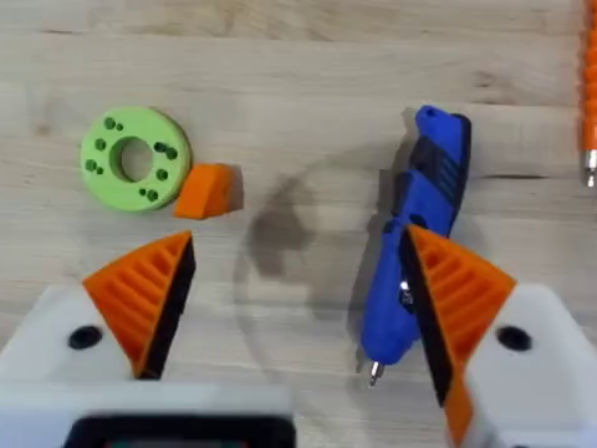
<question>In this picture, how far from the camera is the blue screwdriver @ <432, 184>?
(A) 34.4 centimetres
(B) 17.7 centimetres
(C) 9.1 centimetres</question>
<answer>A</answer>
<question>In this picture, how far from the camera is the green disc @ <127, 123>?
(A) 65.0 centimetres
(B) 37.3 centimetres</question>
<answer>B</answer>
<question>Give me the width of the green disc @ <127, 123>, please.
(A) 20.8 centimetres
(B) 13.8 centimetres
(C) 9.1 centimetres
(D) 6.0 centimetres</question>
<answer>C</answer>
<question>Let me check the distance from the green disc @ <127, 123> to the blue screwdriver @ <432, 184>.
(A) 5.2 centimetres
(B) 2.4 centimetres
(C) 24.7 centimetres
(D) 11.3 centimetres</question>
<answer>C</answer>
